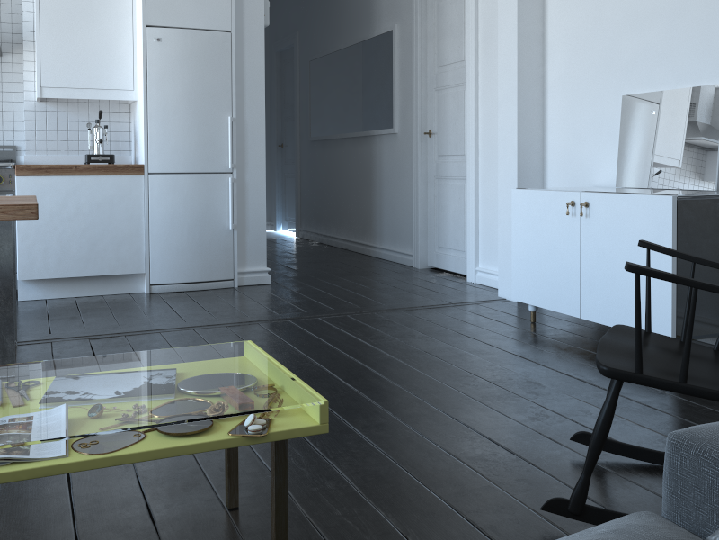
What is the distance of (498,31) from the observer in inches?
195

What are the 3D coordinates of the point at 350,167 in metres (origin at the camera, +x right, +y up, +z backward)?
(-0.09, 1.04, -7.99)

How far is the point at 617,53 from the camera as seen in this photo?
4.21 metres

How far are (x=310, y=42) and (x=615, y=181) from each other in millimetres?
5452

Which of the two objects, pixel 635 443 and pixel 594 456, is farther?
pixel 635 443

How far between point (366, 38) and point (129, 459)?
6.44 meters

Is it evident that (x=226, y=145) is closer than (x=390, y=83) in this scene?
Yes

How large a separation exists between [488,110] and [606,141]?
1.29 meters

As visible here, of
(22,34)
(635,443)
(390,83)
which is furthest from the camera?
(390,83)

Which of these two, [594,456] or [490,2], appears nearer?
[594,456]

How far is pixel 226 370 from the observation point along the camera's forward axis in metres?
6.37

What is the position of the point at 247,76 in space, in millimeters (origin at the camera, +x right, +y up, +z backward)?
(-807, 1393, -5633)

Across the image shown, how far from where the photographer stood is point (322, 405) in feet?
5.23

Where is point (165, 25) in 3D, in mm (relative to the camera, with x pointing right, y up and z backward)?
(-1318, 1657, -5313)

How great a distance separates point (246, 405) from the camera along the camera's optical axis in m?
7.65

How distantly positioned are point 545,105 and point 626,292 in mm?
1780

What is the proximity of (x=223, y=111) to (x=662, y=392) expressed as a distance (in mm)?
3644

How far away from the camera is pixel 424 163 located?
6527 mm

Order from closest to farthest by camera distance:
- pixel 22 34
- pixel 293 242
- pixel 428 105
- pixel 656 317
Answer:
pixel 656 317
pixel 22 34
pixel 428 105
pixel 293 242

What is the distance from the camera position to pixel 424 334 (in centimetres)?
409

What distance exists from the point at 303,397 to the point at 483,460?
5406mm

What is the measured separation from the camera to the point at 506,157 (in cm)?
497

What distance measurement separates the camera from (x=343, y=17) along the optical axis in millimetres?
7946
